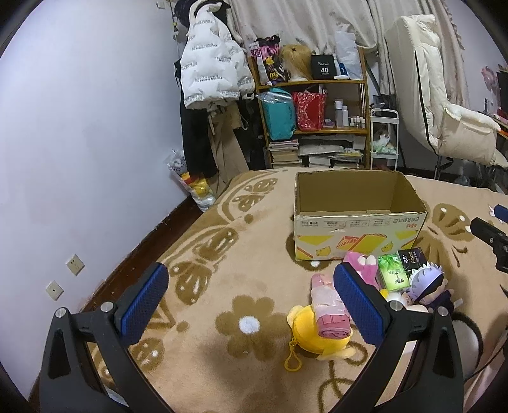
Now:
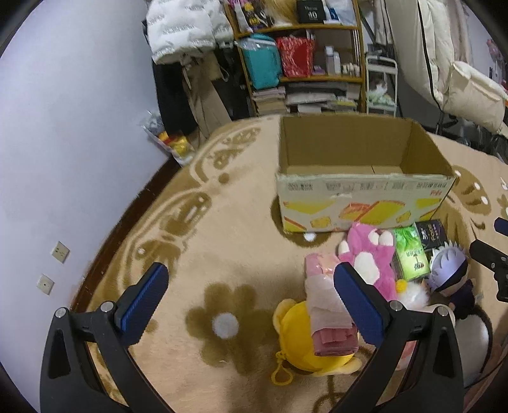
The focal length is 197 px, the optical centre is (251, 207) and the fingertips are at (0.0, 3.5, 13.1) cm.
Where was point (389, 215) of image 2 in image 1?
[375, 246]
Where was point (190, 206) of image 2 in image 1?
[220, 238]
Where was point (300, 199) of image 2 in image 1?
[309, 233]
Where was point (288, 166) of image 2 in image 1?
[300, 211]
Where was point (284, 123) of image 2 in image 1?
[299, 177]
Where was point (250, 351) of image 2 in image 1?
[268, 343]
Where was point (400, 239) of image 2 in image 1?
[384, 262]
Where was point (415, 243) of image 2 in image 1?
[397, 265]
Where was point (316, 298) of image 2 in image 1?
[319, 298]
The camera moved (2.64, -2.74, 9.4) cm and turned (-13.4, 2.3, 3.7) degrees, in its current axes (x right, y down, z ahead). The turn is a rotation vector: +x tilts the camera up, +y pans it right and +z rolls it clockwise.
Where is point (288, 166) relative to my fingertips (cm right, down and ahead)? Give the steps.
Same point in image 1: (300, 211)
Lens distortion: small
Corrected for the turn = (300, 211) rotated by (13.4, -2.3, -3.7) degrees = (291, 161)
Parallax in y = 161 - 166 = -5 px, too small to triangulate
Estimated depth ≈ 35.4 cm
Right of the camera ≈ 6.9 cm
Down from the camera ≈ -7.5 cm
From the fingertips = (right, down, depth) - fingertips = (6.9, -7.5, 35.4) - (0.0, 3.5, 13.1) = (6.9, -11.0, 22.3) cm
Would closing now pinch that exact spot? no
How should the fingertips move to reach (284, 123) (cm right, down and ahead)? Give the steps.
Same point in image 1: (299, 177)
Lens distortion: small
Corrected for the turn = (299, 177) rotated by (13.4, -2.3, -3.7) degrees = (290, 125)
Parallax in x = 290 - 284 = 6 px, too small to triangulate
Estimated depth ≈ 28.3 cm
Right of the camera ≈ 5.1 cm
Down from the camera ≈ -13.1 cm
From the fingertips = (right, down, depth) - fingertips = (5.1, -13.1, 28.3) - (0.0, 3.5, 13.1) = (5.1, -16.6, 15.2) cm
Would closing now pinch that exact spot? no
